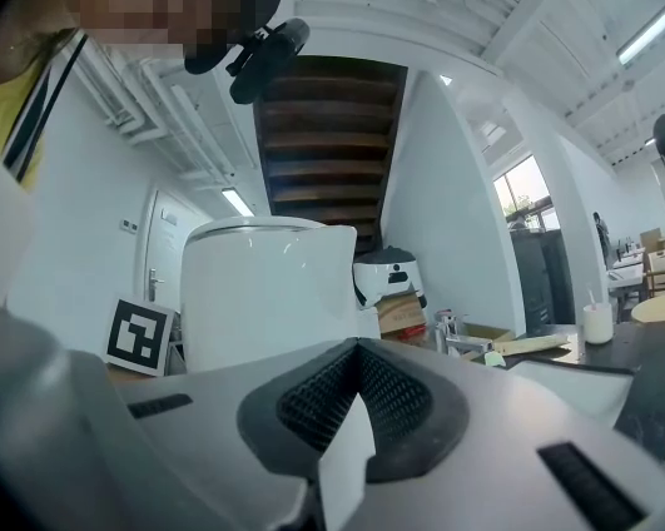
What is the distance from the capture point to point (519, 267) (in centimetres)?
91.2

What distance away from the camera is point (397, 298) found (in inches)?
47.57

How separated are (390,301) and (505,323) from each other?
70.7 centimetres

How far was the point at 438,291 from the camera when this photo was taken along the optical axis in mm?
1372

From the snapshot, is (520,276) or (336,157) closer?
(520,276)

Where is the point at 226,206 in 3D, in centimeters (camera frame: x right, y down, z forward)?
(-212.5, -113.3, 344.8)

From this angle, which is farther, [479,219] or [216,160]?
[216,160]

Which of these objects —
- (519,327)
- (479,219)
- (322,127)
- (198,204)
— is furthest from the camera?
(198,204)

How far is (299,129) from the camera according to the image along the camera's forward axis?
1543mm

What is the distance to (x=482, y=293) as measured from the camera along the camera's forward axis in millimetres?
918

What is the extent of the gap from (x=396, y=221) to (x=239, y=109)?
1.99 m

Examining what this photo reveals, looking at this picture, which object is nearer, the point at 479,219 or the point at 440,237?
the point at 479,219

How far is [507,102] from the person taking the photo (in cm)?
94.2

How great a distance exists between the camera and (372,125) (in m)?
1.51

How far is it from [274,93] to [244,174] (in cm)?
150.7

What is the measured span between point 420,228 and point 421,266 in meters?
0.35

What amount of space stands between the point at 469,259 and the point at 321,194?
1.58 metres

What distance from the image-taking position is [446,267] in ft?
4.10

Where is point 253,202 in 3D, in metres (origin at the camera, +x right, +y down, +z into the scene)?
(-1.492, -1.153, 3.340)

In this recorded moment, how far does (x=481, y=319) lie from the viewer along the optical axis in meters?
0.94

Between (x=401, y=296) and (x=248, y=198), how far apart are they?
3.13 meters

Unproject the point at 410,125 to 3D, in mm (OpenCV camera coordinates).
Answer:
(712, -1338, 1435)

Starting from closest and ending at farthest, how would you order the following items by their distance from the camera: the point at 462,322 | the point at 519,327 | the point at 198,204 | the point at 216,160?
the point at 519,327, the point at 462,322, the point at 216,160, the point at 198,204
